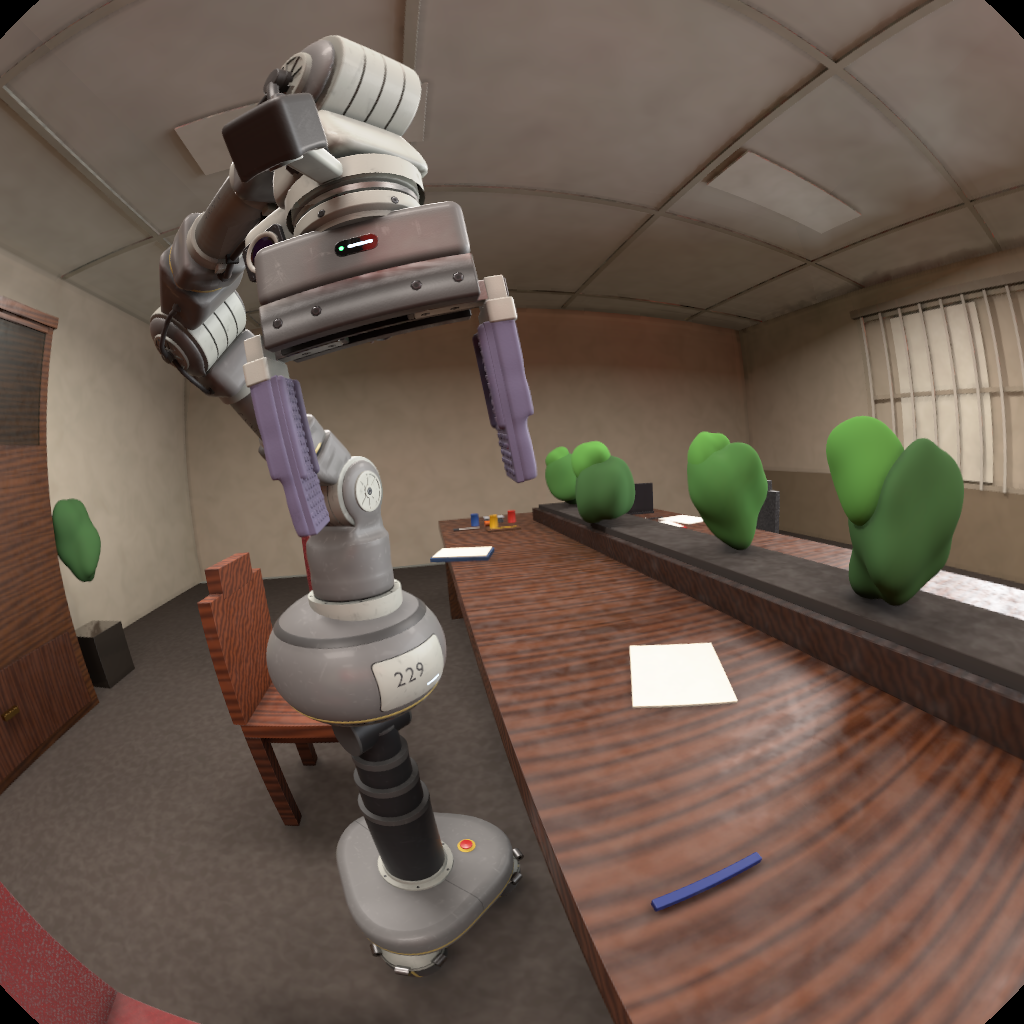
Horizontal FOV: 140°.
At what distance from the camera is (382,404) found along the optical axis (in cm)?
488.5

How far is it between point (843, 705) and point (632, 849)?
489mm

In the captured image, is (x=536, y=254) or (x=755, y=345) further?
(x=755, y=345)

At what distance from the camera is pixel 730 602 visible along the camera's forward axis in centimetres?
102.8

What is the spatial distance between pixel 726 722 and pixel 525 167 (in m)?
3.126

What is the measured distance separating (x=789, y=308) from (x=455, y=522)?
542.4cm

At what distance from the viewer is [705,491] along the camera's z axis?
122.3 centimetres

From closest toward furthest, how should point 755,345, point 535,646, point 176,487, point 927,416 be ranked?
point 535,646
point 927,416
point 176,487
point 755,345

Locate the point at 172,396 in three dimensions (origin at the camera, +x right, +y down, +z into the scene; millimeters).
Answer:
(-4294, -1461, 3958)

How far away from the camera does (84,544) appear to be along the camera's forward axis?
1.749 meters

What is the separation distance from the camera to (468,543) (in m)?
2.363

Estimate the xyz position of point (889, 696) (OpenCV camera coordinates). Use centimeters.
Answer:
(71.0, 34.7, 50.8)

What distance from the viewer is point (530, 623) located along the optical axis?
114.4cm

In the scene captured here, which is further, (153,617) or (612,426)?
(612,426)

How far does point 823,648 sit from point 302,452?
983 millimetres

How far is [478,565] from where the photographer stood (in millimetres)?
1844

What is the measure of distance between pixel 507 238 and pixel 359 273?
3860 mm

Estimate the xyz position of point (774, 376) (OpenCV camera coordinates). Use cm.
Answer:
(398.7, -205.8, 529.5)

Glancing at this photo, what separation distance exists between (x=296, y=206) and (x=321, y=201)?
0.018 metres

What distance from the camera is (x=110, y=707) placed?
5.036 feet

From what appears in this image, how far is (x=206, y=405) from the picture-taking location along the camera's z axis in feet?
14.296

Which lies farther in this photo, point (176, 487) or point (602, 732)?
point (176, 487)

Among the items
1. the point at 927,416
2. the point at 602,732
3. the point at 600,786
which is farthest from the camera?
the point at 927,416
